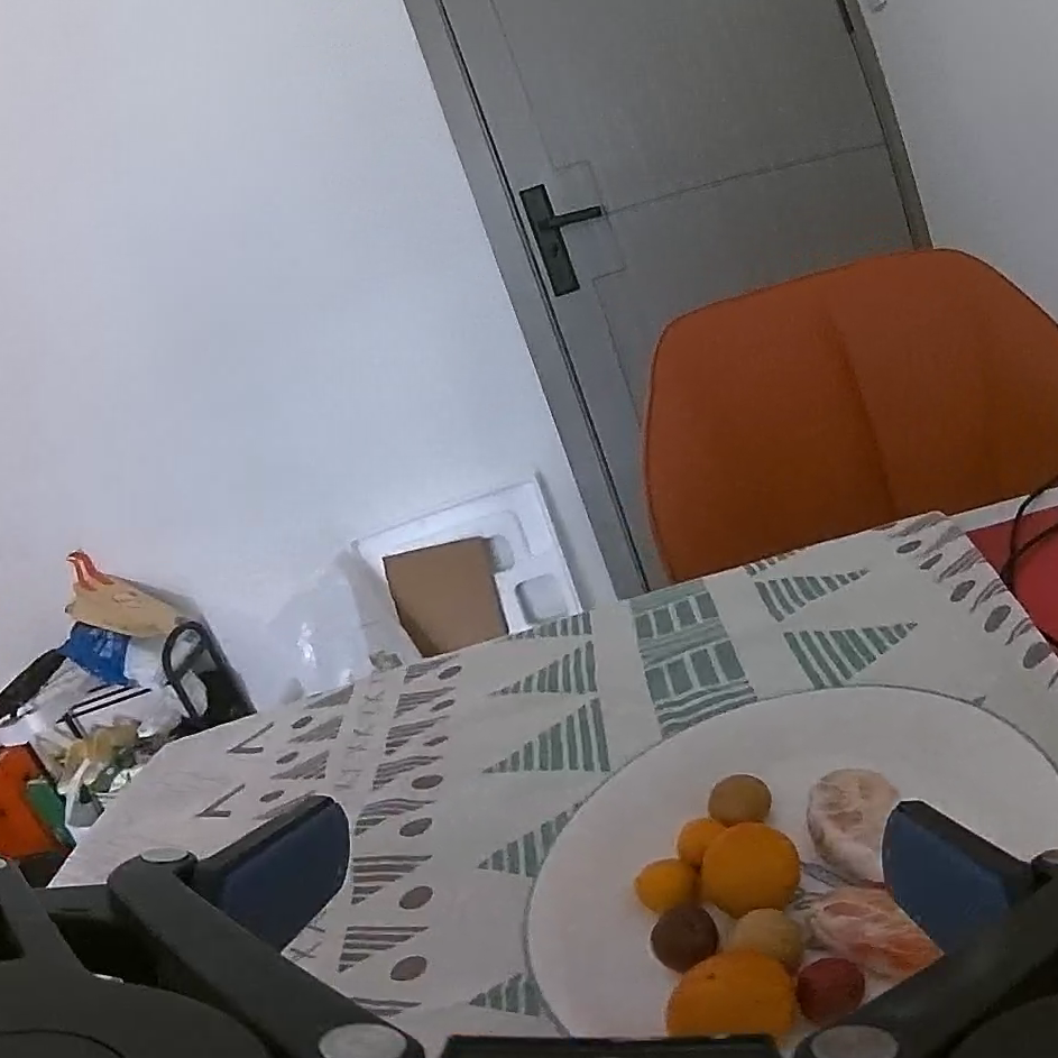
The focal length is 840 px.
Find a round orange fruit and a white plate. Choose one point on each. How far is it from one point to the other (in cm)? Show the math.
Round orange fruit: at (752, 863), depth ~ 29.4 cm
White plate: at (951, 756), depth ~ 31.6 cm
Offset across the image ~ 9.2 cm
Depth offset = 31.6 - 29.4 = 2.2 cm
Straight-line distance = sqrt(offset across the image**2 + depth offset**2) = sqrt(9.2**2 + 2.2**2) = 9.5 cm
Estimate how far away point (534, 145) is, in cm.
148.9
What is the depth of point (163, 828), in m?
0.525
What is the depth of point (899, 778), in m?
0.330
